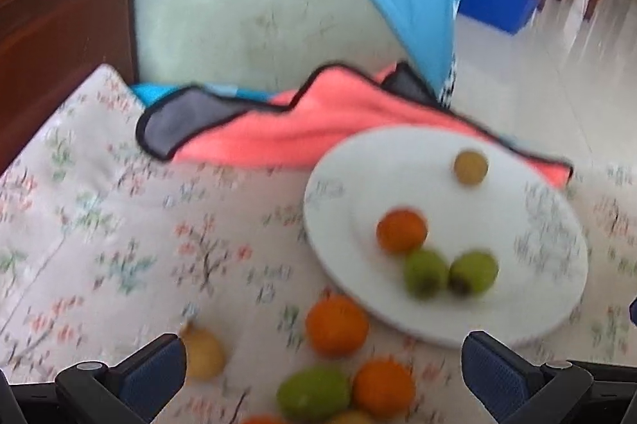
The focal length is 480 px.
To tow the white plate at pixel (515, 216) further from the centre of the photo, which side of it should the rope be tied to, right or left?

right

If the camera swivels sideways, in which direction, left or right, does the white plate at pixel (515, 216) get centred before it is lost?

right

